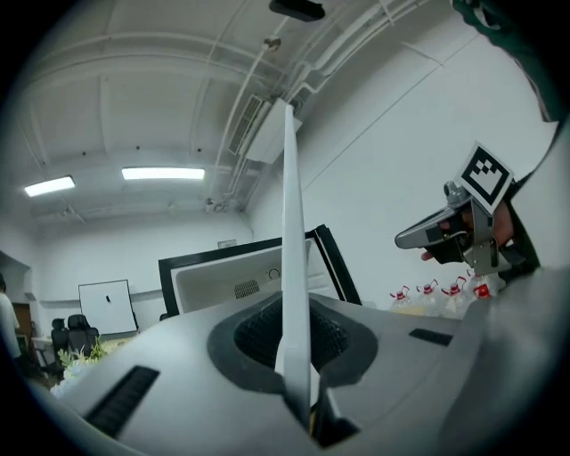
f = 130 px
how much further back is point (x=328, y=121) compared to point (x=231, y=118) 0.25 metres.
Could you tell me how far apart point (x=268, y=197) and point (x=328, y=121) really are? 1.76 metres.
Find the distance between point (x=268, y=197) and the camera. 2.76 metres.
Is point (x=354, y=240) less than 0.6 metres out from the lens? No.
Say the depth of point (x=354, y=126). 1.36 metres.
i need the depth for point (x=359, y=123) 1.30 metres.
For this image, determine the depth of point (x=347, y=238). 1.56 metres.
